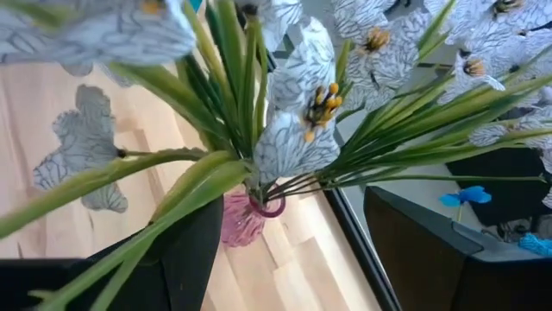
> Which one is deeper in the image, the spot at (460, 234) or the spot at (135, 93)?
spot at (135, 93)
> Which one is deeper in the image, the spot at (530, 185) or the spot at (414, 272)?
spot at (530, 185)
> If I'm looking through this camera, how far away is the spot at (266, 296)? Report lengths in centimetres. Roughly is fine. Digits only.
33
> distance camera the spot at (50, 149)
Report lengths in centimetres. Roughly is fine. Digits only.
29
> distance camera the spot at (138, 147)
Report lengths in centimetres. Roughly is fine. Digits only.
33
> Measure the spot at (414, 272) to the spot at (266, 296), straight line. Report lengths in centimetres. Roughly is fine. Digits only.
29
